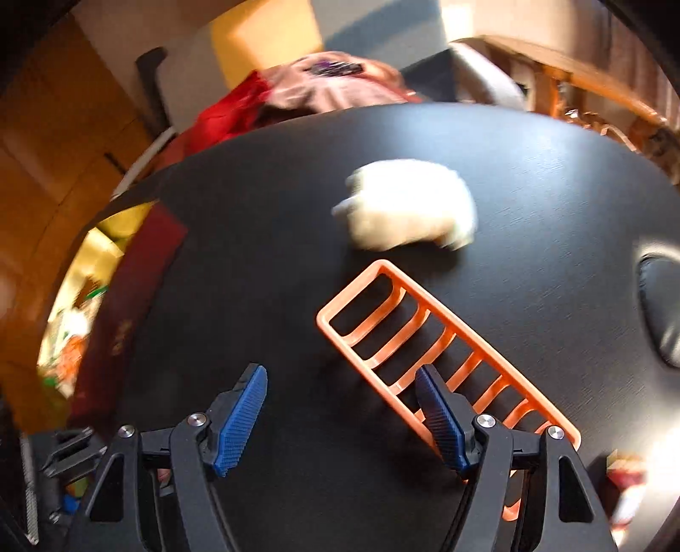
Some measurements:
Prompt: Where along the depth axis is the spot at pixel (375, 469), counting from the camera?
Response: I'd estimate 10.5 cm.

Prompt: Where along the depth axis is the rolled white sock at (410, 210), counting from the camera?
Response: I'd estimate 12.1 cm.

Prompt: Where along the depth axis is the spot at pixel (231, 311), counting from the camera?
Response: I'd estimate 17.2 cm.

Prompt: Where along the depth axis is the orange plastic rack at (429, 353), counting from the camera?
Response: I'd estimate 12.2 cm.

